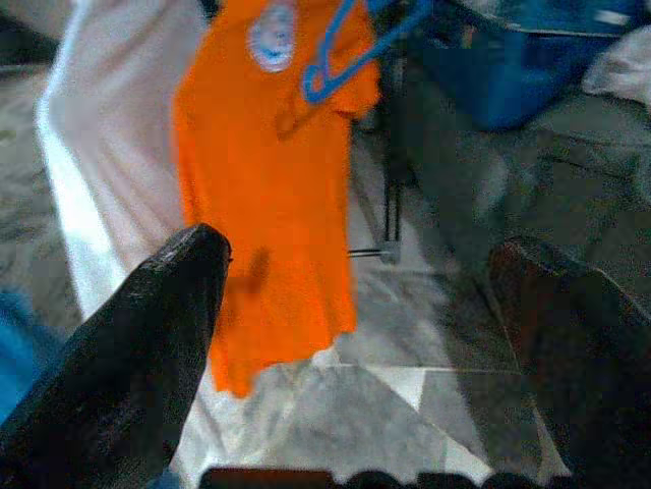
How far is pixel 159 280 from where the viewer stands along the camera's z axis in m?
0.072

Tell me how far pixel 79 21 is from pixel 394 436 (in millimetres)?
828

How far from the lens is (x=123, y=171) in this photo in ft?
1.625

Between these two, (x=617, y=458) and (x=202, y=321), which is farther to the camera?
(x=202, y=321)

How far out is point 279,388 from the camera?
0.899m

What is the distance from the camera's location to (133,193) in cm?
50.7

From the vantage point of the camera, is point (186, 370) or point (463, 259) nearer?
point (186, 370)

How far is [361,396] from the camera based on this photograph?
2.885ft

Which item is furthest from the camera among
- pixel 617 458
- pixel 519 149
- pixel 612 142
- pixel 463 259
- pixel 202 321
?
pixel 463 259

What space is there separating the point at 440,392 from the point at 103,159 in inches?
30.27

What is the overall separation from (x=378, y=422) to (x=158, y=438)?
85.0cm

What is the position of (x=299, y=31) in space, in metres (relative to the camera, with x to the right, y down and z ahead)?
(-0.036, -0.251, 0.492)

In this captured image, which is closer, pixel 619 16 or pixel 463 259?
pixel 619 16

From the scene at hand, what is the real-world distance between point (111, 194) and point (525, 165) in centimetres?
67.6

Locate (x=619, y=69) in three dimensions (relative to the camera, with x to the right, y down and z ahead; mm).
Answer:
(442, -259, 628)

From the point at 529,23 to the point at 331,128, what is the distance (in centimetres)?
40.1

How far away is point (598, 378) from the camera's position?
67mm

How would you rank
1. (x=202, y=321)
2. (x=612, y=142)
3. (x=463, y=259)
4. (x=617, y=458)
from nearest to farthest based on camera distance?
(x=617, y=458) → (x=202, y=321) → (x=612, y=142) → (x=463, y=259)

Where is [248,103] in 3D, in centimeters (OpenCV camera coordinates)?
(-9.3, -15.6, 46.9)

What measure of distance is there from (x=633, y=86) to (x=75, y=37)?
726mm

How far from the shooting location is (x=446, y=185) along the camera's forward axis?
101.0 centimetres

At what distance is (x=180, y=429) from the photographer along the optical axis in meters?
0.079

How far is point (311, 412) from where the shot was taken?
85.7cm
